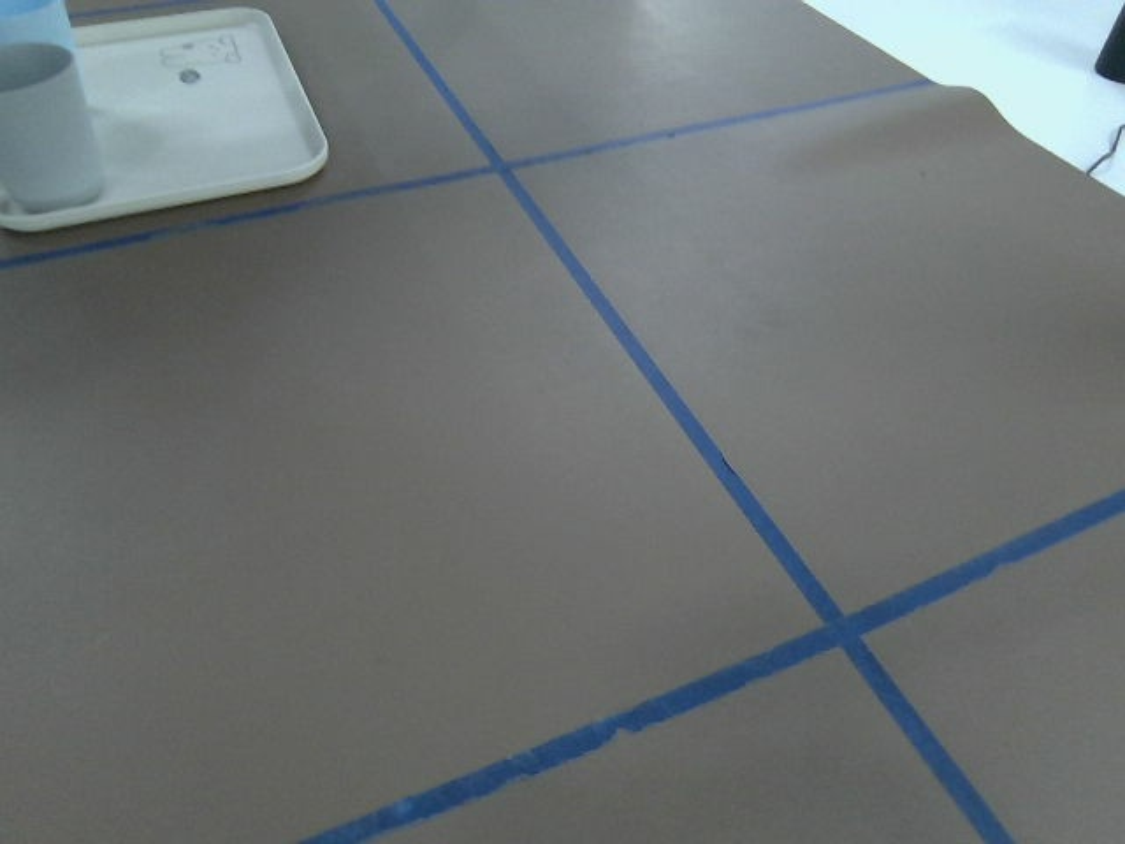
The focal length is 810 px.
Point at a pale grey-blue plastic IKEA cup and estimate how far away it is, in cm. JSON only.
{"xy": [53, 171], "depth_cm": 51.0}
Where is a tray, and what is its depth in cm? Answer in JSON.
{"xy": [201, 113], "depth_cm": 62.8}
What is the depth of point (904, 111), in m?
0.662
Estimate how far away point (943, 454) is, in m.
0.404
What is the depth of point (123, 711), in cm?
30.4
